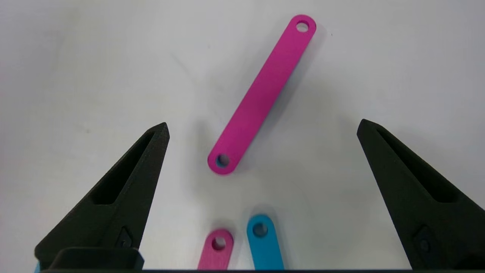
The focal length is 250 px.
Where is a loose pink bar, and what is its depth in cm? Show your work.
Location: (261, 94)
Edge pixels: (215, 173), (310, 17)
Size in the image = sqrt((310 - 215)**2 + (173 - 17)**2) = 183 px
Physical size ~ 13.1 cm
Distance from the camera = focal length * physical size / size in the image = 250 * 13.1 / 183 = 17.9 cm
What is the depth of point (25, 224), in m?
0.170
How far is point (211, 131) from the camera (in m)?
0.179
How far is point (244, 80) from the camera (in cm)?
18.7
